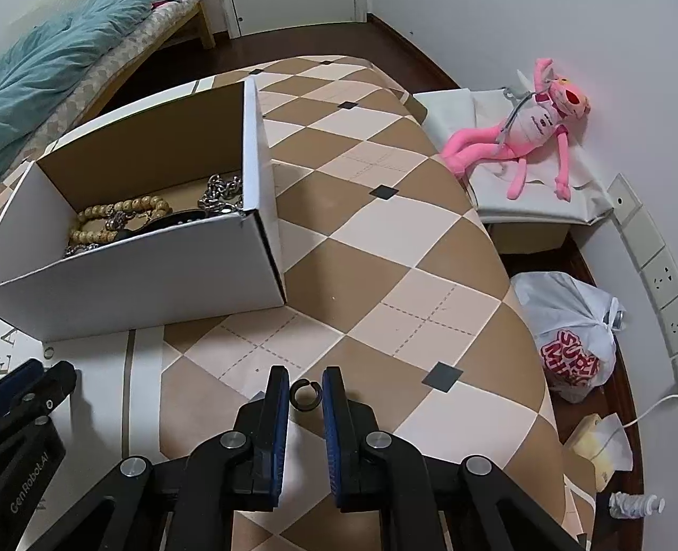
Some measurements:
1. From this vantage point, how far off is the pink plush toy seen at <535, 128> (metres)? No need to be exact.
around 0.55 metres
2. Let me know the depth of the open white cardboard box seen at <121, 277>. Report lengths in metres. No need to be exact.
around 0.12 metres
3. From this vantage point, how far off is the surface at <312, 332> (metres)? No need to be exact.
around 0.16 metres
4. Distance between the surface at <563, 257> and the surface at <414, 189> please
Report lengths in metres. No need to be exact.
around 0.66 metres
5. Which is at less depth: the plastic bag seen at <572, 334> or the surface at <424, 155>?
the surface at <424, 155>
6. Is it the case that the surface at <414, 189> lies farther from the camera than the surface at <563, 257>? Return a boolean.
false
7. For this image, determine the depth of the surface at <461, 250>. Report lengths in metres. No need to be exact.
around 0.18 metres
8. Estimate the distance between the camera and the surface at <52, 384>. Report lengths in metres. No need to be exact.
around 0.11 metres
